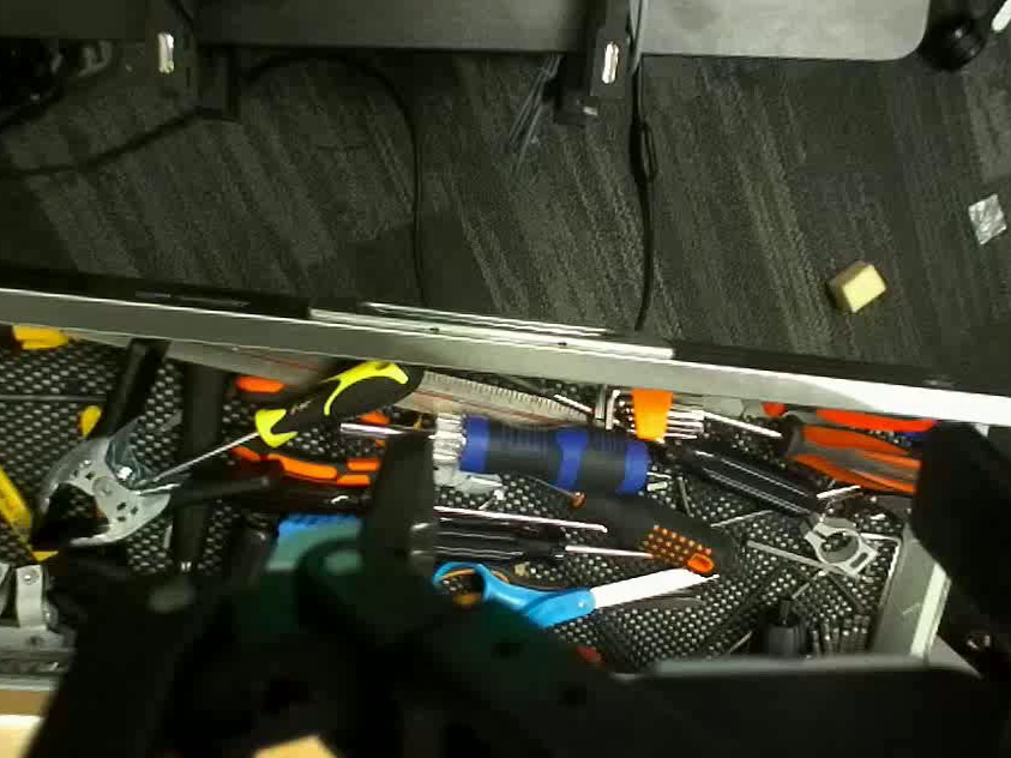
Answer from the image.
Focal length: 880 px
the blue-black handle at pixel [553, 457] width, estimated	3.6 centimeters.
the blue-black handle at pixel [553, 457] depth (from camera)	52.7 centimeters.
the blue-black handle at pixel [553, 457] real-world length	11.8 centimeters.
